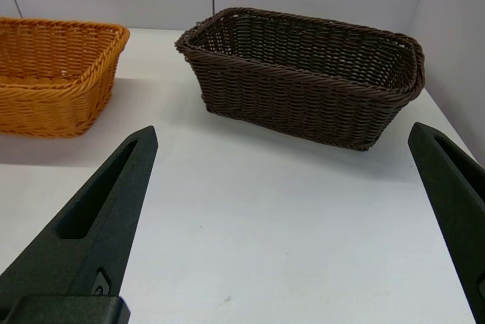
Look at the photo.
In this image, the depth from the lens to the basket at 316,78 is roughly 34.2 cm.
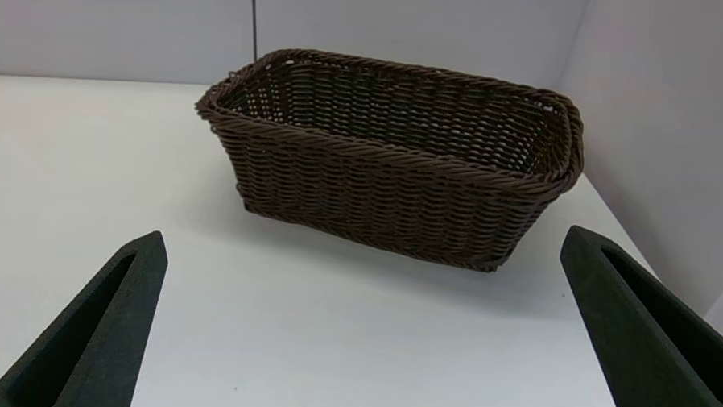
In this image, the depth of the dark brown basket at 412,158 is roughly 34.4 cm.
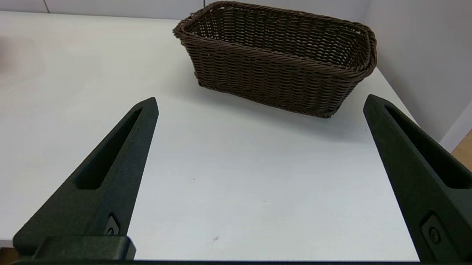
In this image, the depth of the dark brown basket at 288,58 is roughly 34.3 cm.
